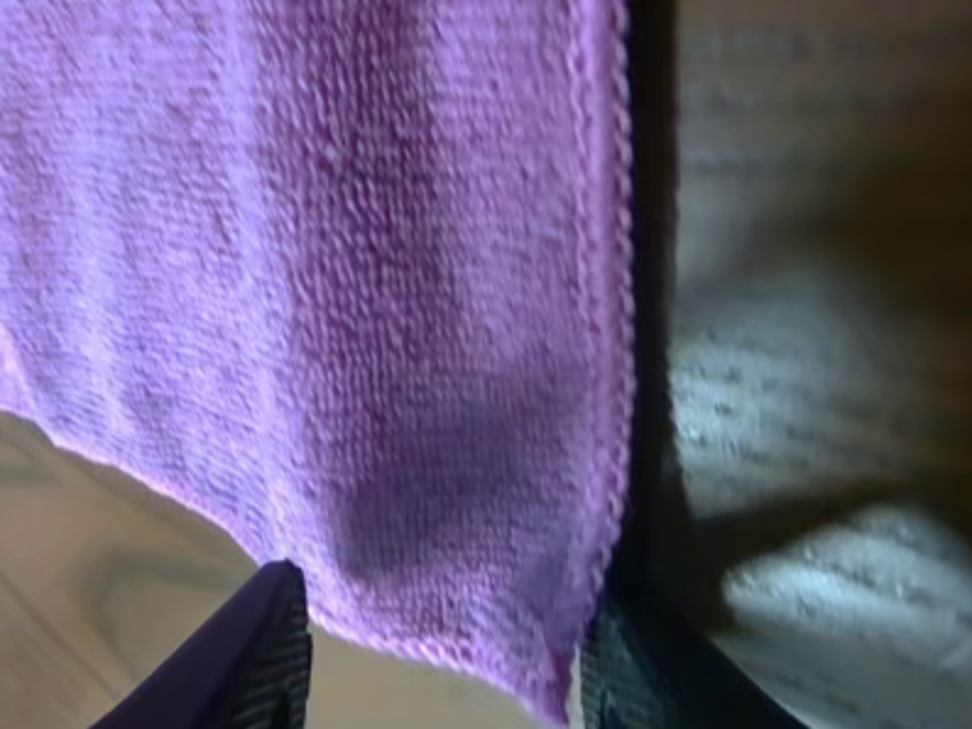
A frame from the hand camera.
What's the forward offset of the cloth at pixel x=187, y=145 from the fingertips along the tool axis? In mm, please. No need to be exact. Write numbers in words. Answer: Forty-two millimetres.
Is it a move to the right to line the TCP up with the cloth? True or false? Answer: False.
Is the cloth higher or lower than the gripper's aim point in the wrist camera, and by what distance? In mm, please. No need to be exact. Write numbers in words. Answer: Forty-eight millimetres up.
